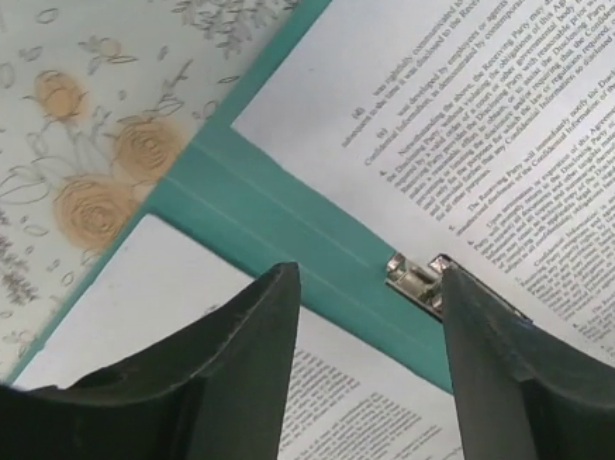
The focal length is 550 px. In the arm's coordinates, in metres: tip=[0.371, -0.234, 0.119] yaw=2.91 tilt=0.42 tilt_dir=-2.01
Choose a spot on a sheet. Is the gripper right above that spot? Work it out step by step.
Sheet: at (563, 89)
Spot straight below the gripper: (349, 149)
Gap right in the image ≈ 0.091 m
Gap up in the image ≈ 0.024 m
Image right, in the arm's axes = (cos(yaw), sin(yaw)) = (cos(2.91), sin(2.91)) = (-0.973, 0.230)
Image up, in the arm's axes = (-sin(yaw), cos(yaw)) = (-0.230, -0.973)
Move = gap right · image right + gap up · image up = 0.091 · (-0.973, 0.230) + 0.024 · (-0.230, -0.973) = (-0.094, -0.002) m
Target = tip + move = (0.371, -0.234) + (-0.094, -0.002) = (0.277, -0.236) m
Length of the move = √((-0.094)² + (-0.002)²) = 0.094 m
Lined up (within 0.02 m)? 0.094 ≥ 0.02, so no
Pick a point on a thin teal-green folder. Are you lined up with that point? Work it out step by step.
Thin teal-green folder: at (225, 194)
Spot straight below the gripper: (349, 149)
Gap right in the image ≈ -0.056 m
Gap up in the image ≈ -0.021 m
Image right, in the arm's axes = (cos(yaw), sin(yaw)) = (cos(2.91), sin(2.91)) = (-0.973, 0.230)
Image up, in the arm's axes = (-sin(yaw), cos(yaw)) = (-0.230, -0.973)
Move = gap right · image right + gap up · image up = -0.056 · (-0.973, 0.230) + (-0.021) · (-0.230, -0.973) = (0.059, 0.008) m
Target = tip + move = (0.371, -0.234) + (0.059, 0.008) = (0.430, -0.226) m
Length of the move = √(0.059² + 0.008²) = 0.060 m
Lined up (within 0.02 m)? 0.060 ≥ 0.02, so no
